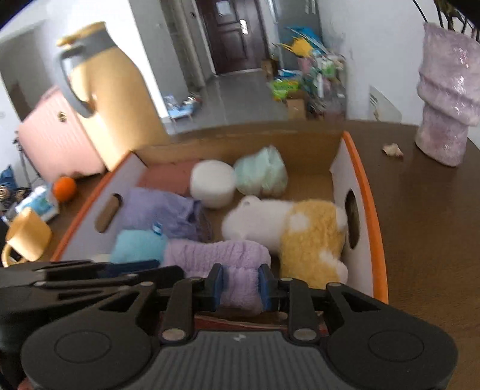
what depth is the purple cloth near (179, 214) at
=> 23.2 cm.
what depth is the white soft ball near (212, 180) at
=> 26.8 cm.
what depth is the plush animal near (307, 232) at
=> 17.3 cm.
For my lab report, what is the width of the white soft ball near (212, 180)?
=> 5.7 cm.
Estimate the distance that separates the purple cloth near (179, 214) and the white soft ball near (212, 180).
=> 6.3 cm.
